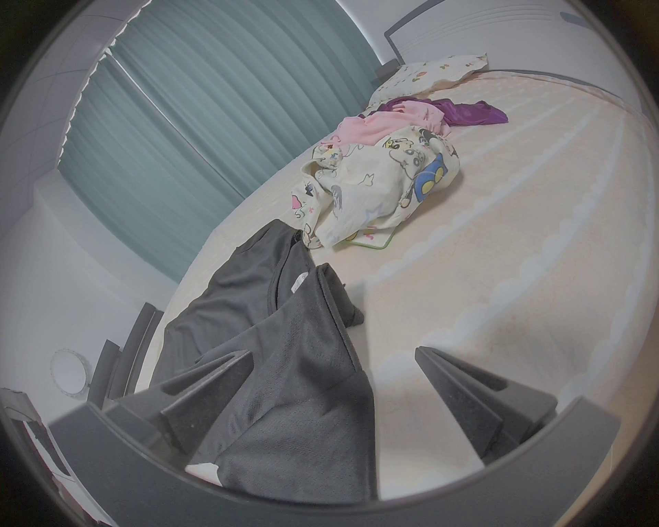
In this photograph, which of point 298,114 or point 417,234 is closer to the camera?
point 417,234

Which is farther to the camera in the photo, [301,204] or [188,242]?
[188,242]

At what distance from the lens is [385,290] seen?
14.5 cm

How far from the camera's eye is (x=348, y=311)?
5.20 inches

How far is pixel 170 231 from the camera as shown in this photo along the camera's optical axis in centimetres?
158.5

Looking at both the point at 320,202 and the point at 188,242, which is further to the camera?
the point at 188,242

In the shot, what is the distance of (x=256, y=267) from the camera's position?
298mm

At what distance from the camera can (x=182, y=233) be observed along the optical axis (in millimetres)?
1638

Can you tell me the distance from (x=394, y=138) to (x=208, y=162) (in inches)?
68.38

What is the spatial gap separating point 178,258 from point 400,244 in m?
2.59

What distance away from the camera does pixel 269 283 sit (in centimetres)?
24.3

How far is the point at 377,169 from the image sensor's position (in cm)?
15.8

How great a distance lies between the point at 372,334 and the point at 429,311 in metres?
0.04

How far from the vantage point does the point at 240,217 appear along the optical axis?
82.0cm

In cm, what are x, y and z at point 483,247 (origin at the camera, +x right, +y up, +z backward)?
(12.1, 1.3, -11.2)

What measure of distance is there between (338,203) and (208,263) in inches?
26.61

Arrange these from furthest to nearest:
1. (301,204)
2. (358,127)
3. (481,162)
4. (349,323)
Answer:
(301,204), (358,127), (481,162), (349,323)

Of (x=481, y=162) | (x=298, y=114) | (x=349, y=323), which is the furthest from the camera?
(x=298, y=114)

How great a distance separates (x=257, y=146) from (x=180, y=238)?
1372 millimetres

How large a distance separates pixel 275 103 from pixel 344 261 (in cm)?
160.1

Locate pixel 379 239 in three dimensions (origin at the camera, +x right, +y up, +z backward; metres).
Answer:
(0.053, 0.025, -0.182)

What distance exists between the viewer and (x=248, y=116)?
109.7cm

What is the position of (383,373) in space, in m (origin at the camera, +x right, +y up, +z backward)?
(0.036, -0.074, -0.105)
